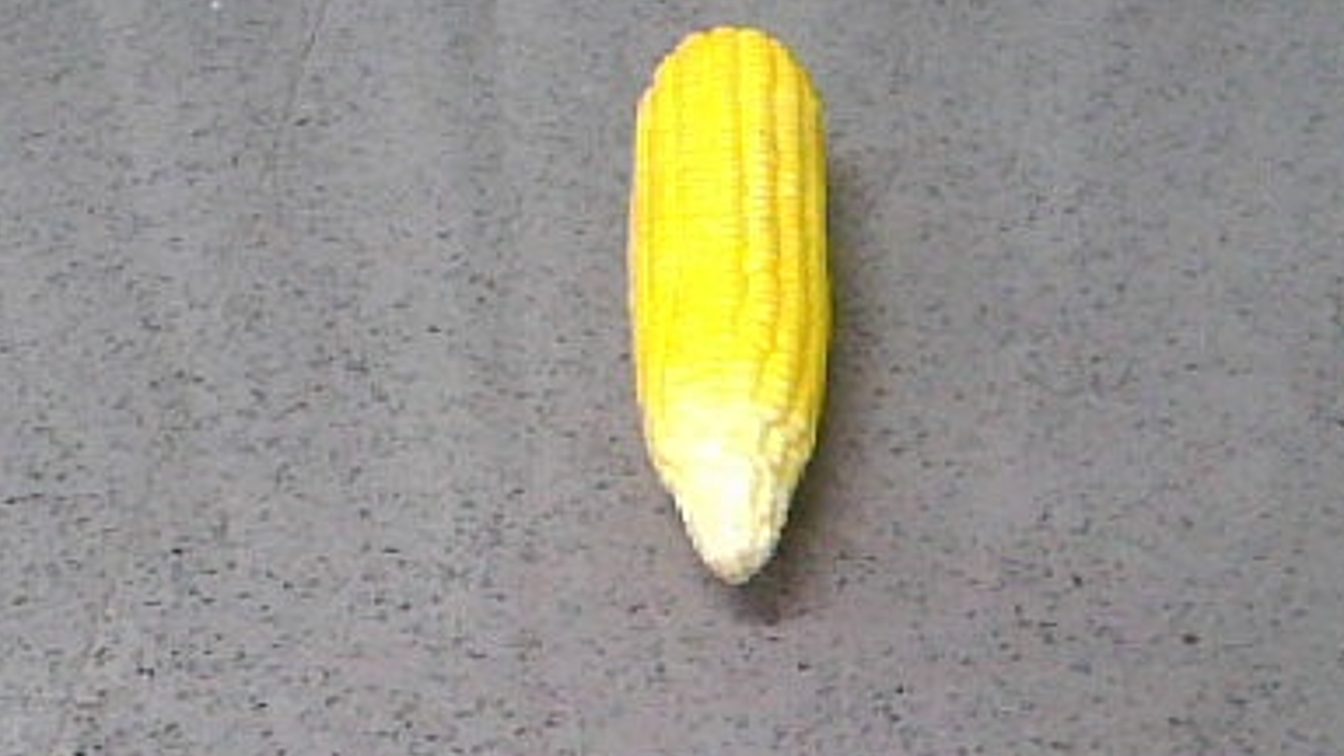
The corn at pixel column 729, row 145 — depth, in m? approx. 0.421 m
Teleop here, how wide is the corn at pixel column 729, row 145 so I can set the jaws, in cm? approx. 4.5 cm
